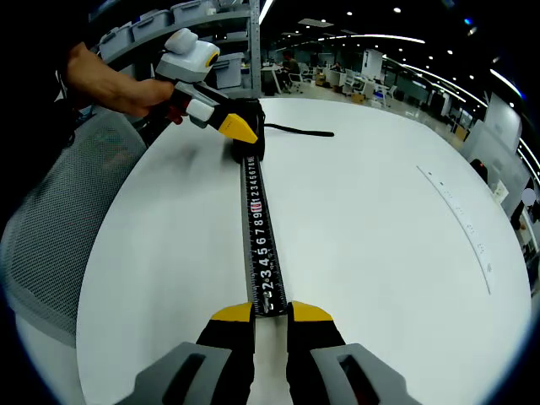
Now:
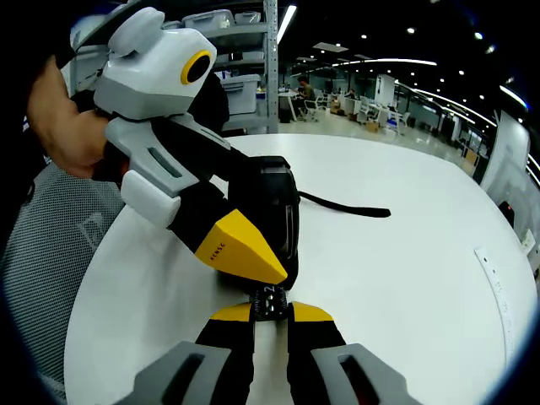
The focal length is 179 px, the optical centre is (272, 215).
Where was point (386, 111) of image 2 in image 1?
[371, 84]
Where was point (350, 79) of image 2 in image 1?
[336, 53]
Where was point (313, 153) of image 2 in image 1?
[286, 109]
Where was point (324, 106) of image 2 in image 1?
[309, 79]
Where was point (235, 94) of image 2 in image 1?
[222, 70]
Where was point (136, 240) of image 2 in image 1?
[164, 159]
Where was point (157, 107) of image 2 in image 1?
[196, 77]
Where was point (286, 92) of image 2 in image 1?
[270, 66]
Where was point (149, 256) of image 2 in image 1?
[177, 162]
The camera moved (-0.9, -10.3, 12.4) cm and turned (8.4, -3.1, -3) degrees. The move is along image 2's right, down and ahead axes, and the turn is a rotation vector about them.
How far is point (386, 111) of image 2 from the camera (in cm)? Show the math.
Same point in image 1: (371, 84)
Lens distortion: too large to triangulate
Estimated depth ≈ 298.1 cm
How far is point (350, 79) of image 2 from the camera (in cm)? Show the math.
Same point in image 1: (336, 53)
Lens distortion: too large to triangulate
Estimated depth ≈ 392.7 cm
